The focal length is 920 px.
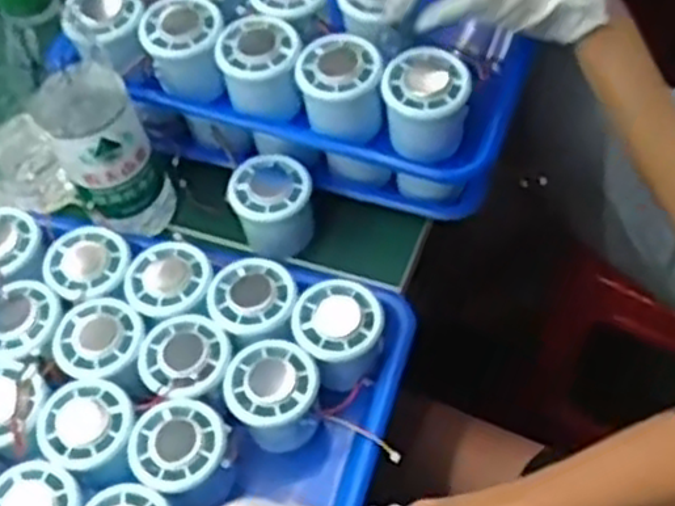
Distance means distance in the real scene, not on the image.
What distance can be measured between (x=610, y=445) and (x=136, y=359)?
30.5 cm

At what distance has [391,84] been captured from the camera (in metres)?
0.601

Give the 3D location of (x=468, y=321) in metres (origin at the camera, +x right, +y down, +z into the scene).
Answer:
(0.184, 0.097, 1.288)

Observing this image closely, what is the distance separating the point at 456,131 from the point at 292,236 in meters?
0.143

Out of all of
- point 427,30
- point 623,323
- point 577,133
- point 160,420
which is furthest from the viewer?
point 623,323

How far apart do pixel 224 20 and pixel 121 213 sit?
152 mm

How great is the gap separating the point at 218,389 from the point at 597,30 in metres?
0.340

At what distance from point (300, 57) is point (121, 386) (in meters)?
0.244

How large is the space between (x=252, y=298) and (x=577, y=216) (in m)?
0.498

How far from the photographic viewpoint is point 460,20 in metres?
0.593

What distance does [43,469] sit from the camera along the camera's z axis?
541 millimetres

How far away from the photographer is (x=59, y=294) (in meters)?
0.606

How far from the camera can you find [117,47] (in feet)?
2.117

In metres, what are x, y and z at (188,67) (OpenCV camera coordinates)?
(-0.103, -0.128, 0.649)

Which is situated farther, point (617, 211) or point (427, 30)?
point (617, 211)

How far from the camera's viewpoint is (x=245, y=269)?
61.0 cm

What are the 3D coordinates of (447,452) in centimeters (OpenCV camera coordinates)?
(8.6, 15.7, 71.6)

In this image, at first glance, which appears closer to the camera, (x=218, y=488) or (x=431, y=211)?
(x=218, y=488)

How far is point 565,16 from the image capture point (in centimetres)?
61.0

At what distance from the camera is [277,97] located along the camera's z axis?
0.630 m

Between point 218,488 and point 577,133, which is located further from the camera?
point 577,133

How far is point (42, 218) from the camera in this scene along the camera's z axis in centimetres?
68.5

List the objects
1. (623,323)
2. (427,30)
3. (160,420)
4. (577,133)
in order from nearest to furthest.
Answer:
(160,420) → (427,30) → (577,133) → (623,323)
